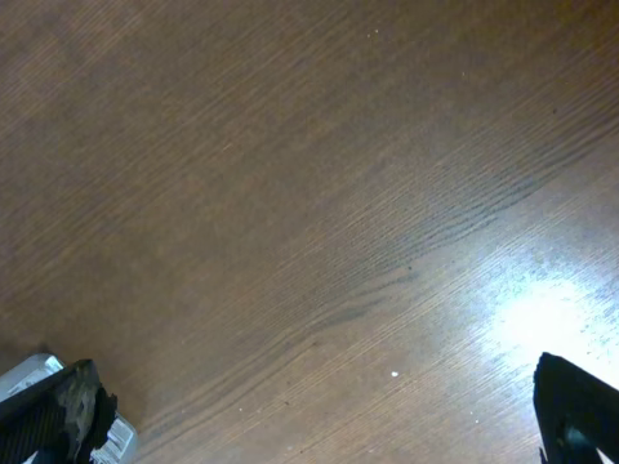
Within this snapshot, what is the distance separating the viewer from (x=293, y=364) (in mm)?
344

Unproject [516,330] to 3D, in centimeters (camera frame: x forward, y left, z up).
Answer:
(34.8, -17.1, -8.2)

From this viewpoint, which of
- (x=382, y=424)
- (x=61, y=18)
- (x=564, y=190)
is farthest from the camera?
(x=382, y=424)

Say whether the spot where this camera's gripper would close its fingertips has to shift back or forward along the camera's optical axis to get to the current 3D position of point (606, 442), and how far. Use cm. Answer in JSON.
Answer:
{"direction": "back", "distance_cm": 3.1}

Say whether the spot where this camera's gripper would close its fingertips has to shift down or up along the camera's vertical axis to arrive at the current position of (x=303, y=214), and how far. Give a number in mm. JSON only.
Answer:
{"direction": "up", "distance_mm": 48}

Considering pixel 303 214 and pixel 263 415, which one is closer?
pixel 303 214

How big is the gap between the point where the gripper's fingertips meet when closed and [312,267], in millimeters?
237

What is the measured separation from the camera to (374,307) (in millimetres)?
339

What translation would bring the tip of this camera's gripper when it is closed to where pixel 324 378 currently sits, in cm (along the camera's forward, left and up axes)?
(25.2, -1.4, -8.7)

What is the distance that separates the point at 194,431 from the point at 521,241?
0.311 metres

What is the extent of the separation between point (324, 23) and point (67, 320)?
30.3 centimetres

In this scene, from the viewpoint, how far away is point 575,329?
350 millimetres

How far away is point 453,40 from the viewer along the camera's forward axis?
31.0 centimetres

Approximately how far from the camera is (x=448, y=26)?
30.8 centimetres

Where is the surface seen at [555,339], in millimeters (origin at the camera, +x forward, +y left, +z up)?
(351, -205, -90)

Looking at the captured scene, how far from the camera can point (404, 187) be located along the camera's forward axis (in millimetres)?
325

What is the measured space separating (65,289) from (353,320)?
231mm

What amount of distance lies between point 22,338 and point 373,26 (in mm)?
366

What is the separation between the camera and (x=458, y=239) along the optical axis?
13.11 inches

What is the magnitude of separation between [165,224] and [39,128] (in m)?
0.117

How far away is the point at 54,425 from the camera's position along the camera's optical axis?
0.076 meters

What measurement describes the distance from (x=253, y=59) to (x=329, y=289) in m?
0.184

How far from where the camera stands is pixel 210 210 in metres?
0.321

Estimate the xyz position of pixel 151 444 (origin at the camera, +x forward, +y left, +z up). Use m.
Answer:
(0.349, 0.133, -0.179)

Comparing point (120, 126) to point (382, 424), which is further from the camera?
point (382, 424)

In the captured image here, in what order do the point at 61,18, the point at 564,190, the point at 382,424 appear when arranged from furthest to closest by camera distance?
the point at 382,424
the point at 564,190
the point at 61,18
